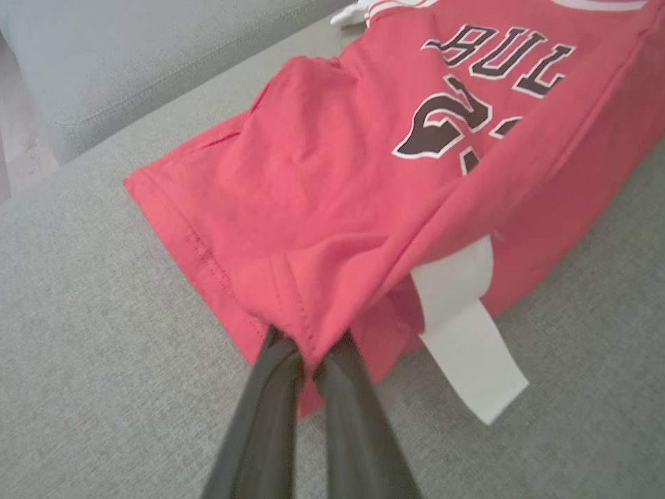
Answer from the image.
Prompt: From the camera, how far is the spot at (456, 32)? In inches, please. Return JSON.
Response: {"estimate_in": 10.2}

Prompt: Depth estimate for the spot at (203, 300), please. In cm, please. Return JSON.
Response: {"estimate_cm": 17.1}

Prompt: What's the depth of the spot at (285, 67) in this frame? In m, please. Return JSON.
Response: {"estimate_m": 0.233}

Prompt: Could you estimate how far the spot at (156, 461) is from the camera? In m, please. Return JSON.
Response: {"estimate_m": 0.131}

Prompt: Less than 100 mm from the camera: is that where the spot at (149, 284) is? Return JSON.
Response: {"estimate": false}

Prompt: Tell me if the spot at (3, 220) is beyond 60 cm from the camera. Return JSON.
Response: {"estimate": false}

